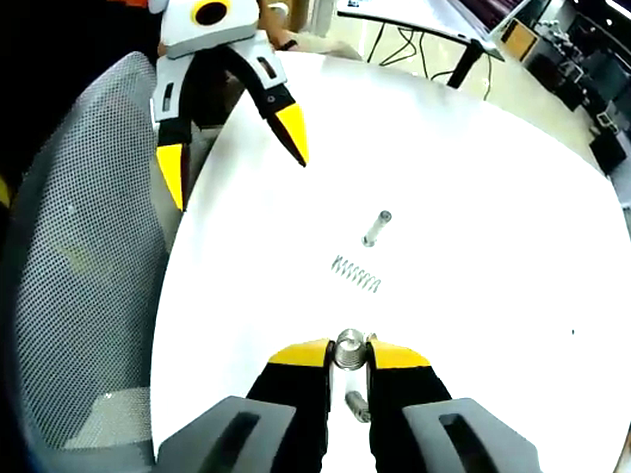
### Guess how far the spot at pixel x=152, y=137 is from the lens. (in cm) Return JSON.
{"result_cm": 22.1}

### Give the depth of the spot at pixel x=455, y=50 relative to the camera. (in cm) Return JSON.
{"result_cm": 202.9}

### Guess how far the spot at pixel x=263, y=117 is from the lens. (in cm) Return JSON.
{"result_cm": 17.9}

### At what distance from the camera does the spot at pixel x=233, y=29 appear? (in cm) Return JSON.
{"result_cm": 13.7}

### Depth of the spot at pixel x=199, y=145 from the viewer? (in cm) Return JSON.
{"result_cm": 29.1}

